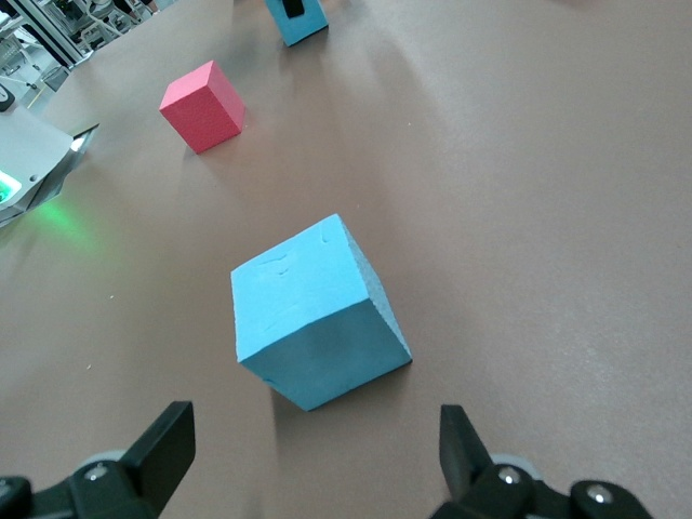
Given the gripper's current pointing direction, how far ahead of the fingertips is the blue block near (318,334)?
Around 1.6 centimeters forward.
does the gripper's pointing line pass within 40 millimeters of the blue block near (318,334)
yes
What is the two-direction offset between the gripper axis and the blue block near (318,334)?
You'd move 0.2 centimeters left and 2.7 centimeters up.
